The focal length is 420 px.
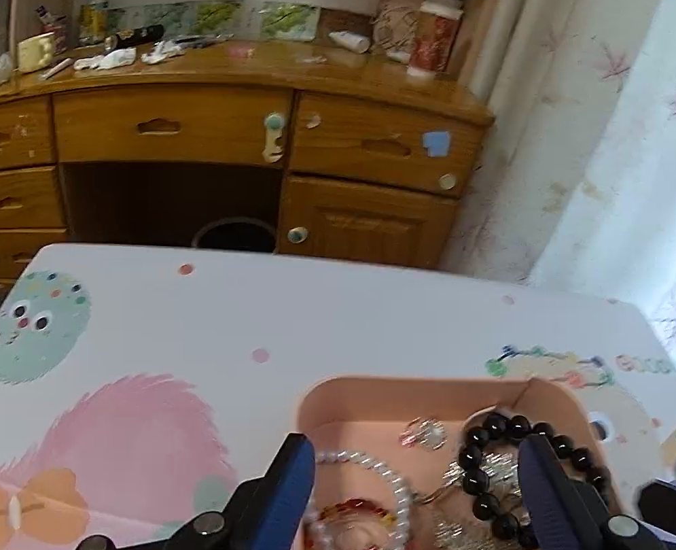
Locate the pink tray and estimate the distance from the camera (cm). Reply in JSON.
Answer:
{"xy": [346, 400], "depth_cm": 23.0}

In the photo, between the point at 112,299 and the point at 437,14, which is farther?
the point at 437,14

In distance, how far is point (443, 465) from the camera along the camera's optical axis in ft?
0.75

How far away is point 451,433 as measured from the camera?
247 millimetres

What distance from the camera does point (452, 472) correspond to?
0.21 m

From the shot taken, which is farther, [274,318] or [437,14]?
[437,14]

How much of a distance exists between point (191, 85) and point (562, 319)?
65.7 cm

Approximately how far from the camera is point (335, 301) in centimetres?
33.4

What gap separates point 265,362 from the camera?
277mm

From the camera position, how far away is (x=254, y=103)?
66.2 centimetres

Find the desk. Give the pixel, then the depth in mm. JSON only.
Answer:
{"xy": [142, 319], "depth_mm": 292}

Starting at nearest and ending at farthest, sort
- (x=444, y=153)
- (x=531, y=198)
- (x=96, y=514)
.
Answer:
(x=96, y=514), (x=531, y=198), (x=444, y=153)

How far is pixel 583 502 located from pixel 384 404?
0.564ft

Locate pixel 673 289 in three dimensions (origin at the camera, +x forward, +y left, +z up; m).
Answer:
(0.354, -0.367, -0.003)

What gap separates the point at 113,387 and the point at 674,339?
52.5cm

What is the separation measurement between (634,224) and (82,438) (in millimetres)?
556

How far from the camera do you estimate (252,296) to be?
32.6 centimetres

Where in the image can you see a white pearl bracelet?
(356, 516)

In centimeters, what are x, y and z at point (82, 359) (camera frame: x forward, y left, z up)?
(25.4, 18.5, -5.1)

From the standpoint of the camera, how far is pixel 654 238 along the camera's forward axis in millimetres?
383
